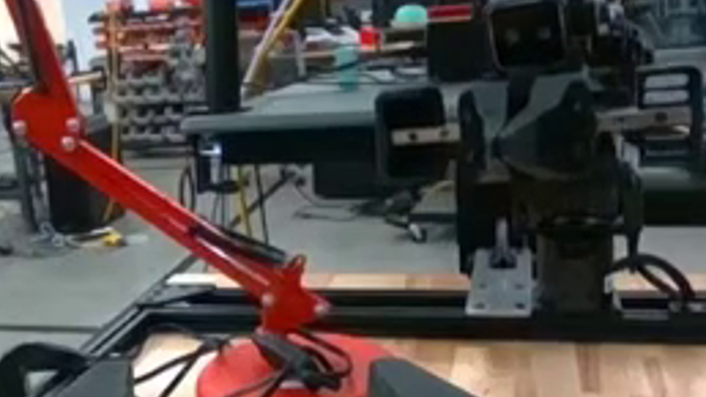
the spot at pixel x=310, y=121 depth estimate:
1183 millimetres
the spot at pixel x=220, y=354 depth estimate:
662 millimetres
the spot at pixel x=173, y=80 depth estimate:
4643 millimetres
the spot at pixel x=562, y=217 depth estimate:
693 millimetres
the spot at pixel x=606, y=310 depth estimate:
734 millimetres
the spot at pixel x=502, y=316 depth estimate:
748 millimetres
